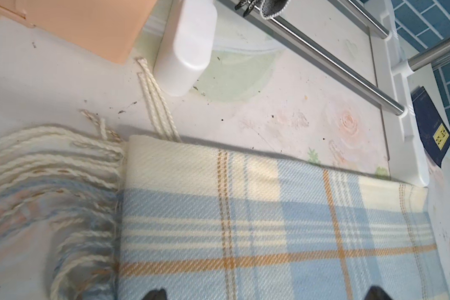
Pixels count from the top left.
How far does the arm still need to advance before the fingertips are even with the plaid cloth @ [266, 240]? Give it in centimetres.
11.1 cm more.
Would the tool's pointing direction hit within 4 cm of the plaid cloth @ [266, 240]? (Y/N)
N
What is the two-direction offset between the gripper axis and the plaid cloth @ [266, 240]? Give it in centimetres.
It's 0.2 cm right and 9.5 cm down.
